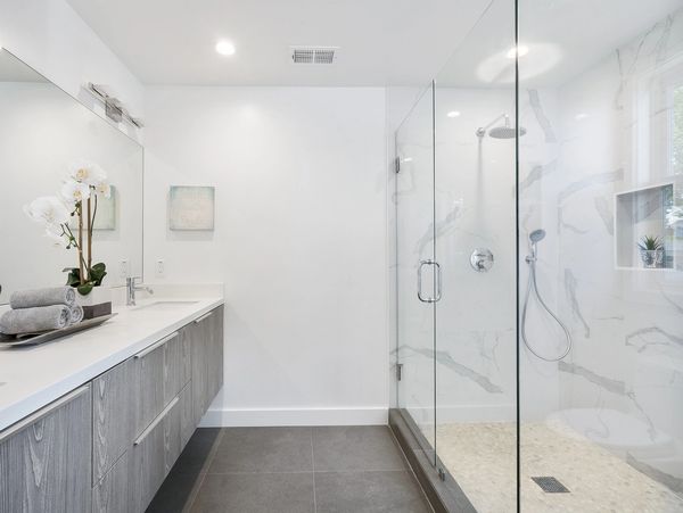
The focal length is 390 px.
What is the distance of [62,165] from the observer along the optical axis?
5.94 feet

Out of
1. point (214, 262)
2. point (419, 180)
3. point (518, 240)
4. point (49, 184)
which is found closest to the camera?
point (518, 240)

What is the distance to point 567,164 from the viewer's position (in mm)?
1612

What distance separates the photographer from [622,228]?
1441 millimetres

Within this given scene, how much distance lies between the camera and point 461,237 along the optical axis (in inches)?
72.4

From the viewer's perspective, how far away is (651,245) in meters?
1.35

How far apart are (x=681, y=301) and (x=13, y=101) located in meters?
2.56

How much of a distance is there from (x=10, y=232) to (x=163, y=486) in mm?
1398

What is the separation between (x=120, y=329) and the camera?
5.06 ft

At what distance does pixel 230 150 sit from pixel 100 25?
980 mm

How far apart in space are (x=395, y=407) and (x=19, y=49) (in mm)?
2824

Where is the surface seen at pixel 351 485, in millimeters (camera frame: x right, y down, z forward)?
(50, 1176, 2008)

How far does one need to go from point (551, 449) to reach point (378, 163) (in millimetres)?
2017

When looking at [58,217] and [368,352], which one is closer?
[58,217]

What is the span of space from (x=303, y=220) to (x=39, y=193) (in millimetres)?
1530

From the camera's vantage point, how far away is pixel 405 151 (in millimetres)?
2621

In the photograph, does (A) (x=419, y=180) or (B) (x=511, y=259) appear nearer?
(B) (x=511, y=259)

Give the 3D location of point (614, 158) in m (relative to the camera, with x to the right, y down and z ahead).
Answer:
(1.02, -0.37, 1.47)

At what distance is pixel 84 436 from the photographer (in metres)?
1.02

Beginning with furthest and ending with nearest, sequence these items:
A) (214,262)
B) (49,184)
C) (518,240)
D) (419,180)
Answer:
(214,262)
(419,180)
(49,184)
(518,240)

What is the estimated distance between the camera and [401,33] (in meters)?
2.20

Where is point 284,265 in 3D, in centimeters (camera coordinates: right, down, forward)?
(-41, 7, 280)
